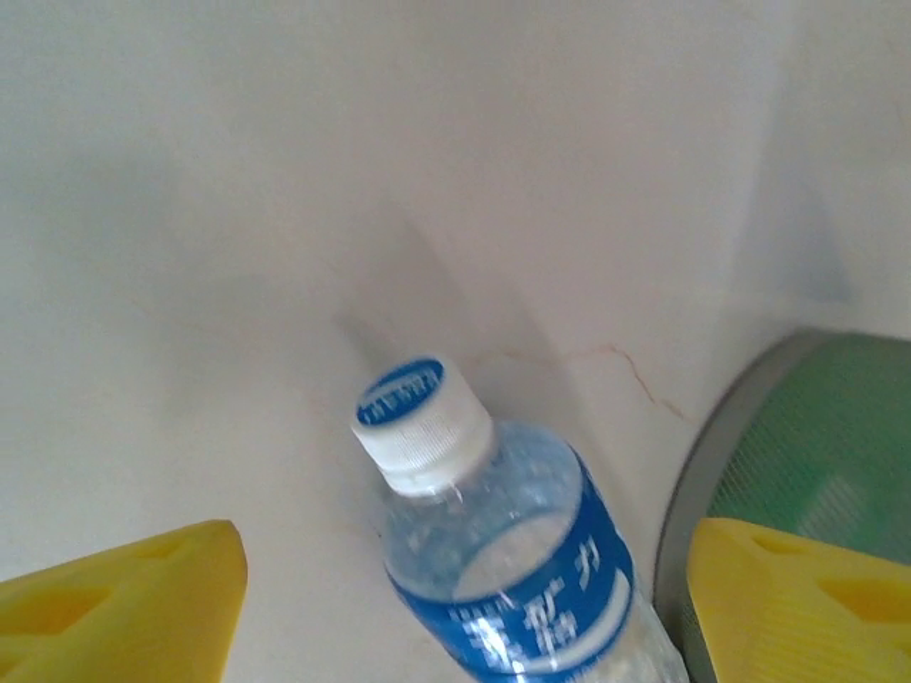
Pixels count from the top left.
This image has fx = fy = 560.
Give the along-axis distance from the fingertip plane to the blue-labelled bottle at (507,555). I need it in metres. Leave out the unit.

0.028

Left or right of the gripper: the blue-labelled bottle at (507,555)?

right

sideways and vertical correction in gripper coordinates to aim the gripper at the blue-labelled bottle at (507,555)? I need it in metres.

0.010 right; 0.031 down

